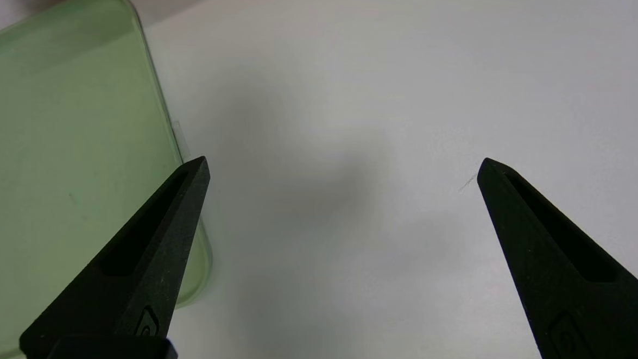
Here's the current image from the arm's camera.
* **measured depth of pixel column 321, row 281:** 0.260 meters
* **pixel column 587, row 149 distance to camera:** 0.239 meters
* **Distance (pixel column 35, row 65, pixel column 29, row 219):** 0.136 meters
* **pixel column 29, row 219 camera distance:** 0.298 meters
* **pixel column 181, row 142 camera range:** 0.284 meters
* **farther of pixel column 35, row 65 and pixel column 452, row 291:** pixel column 35, row 65
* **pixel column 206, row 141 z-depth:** 0.281 meters
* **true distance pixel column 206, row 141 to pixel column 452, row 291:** 0.217 meters
